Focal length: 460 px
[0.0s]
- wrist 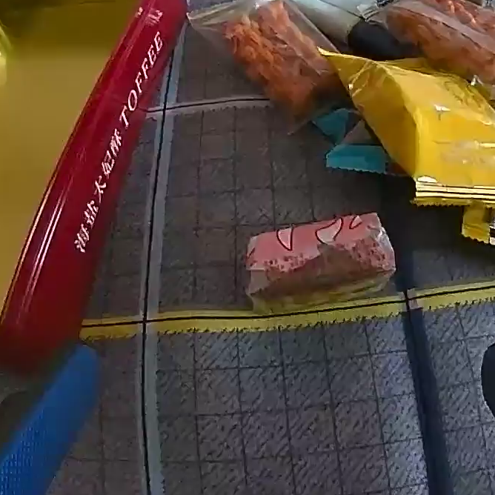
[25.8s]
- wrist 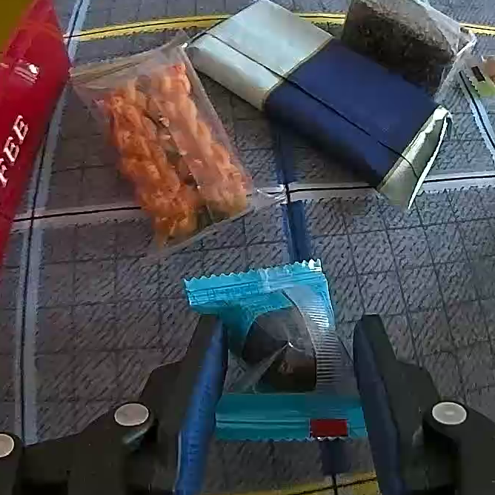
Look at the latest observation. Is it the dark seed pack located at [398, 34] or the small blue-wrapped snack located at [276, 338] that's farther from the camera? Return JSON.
{"value": "dark seed pack"}
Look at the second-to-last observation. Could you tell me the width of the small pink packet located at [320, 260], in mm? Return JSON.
{"value_mm": 27}
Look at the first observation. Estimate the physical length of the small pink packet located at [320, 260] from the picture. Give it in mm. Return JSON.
{"value_mm": 50}
